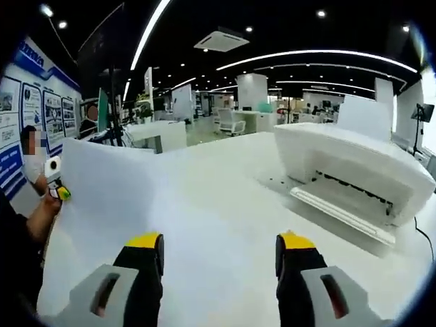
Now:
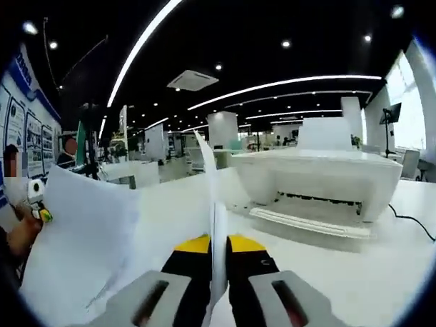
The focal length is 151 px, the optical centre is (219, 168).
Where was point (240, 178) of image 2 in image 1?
[280, 151]
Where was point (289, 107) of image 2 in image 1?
[321, 77]
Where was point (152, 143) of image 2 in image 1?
[179, 103]
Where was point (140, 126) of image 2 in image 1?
[166, 86]
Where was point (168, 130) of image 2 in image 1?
[196, 89]
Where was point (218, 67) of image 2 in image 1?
[249, 29]
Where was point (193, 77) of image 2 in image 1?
[221, 38]
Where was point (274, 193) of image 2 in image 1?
[312, 171]
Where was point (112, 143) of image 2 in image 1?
[137, 104]
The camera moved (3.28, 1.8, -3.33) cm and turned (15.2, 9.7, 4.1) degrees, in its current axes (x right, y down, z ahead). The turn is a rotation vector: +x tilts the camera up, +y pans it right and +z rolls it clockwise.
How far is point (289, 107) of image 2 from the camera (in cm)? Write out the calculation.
Same point in image 1: (321, 77)
Lens distortion: too large to triangulate
Depth ~ 486.5 cm
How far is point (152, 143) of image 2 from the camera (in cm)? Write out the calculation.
Same point in image 1: (179, 103)
Lens distortion: too large to triangulate
Depth ~ 269.3 cm
